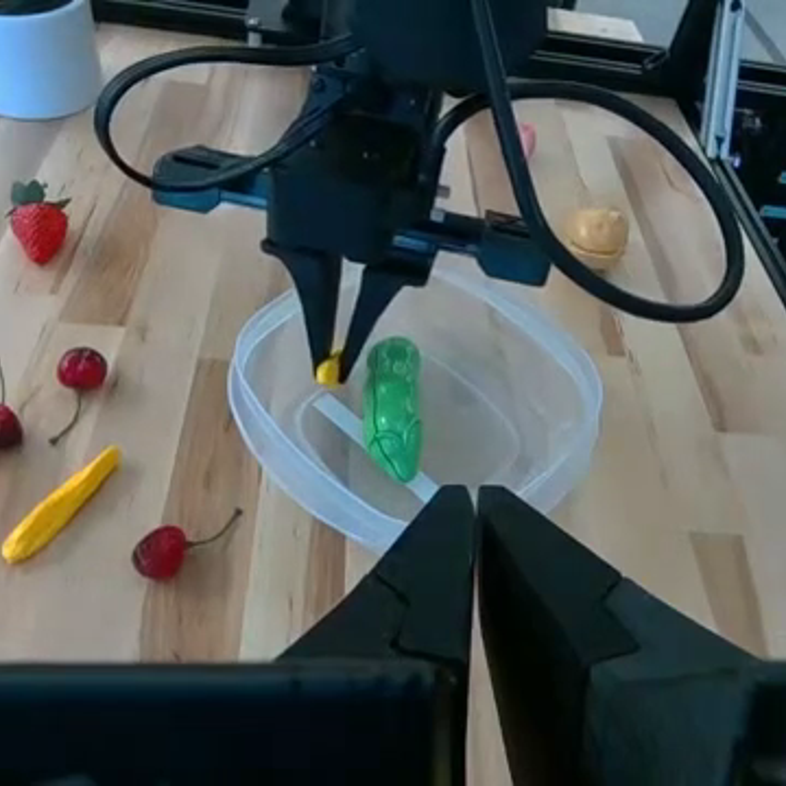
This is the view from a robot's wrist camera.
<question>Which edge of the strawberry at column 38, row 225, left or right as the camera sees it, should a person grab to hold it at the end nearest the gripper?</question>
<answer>right</answer>
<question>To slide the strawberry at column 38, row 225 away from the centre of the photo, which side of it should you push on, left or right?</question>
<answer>right</answer>
